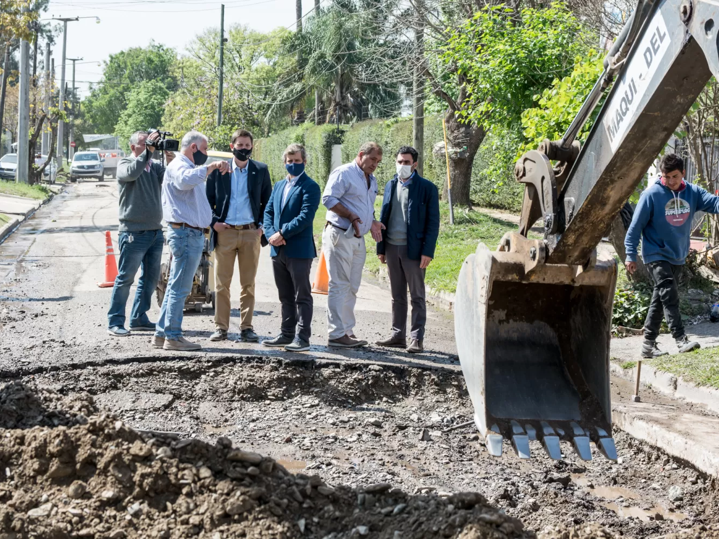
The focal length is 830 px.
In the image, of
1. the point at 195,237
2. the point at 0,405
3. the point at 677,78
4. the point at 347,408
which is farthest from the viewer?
the point at 195,237

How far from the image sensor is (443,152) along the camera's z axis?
24.1 m

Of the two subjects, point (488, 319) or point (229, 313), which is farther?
point (229, 313)

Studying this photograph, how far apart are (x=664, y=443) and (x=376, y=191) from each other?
3.86 m

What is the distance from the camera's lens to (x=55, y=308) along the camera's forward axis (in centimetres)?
1024

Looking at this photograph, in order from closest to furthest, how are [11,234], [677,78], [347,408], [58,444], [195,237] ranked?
[677,78]
[58,444]
[347,408]
[195,237]
[11,234]

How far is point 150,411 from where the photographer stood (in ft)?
20.1

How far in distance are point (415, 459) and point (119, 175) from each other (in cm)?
458

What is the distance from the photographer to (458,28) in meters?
16.4

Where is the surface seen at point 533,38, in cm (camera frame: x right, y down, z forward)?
(261, -348, 1252)

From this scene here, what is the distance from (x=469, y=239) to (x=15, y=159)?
1286 inches

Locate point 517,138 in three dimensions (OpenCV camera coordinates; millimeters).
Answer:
(2537, -2108, 13391)

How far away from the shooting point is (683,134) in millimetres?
10397

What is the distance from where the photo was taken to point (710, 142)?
12.9m

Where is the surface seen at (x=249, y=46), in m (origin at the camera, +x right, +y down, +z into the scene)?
(-8.95, -18.20, 67.67)

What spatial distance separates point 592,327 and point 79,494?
2.92 metres

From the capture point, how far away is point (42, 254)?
16.1m

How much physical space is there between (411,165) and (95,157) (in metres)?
45.8

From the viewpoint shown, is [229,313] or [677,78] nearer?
[677,78]

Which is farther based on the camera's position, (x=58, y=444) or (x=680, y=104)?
(x=58, y=444)

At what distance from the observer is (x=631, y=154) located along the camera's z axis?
3.81m

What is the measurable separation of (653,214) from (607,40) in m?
6.27

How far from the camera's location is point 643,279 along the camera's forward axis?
34.0 feet
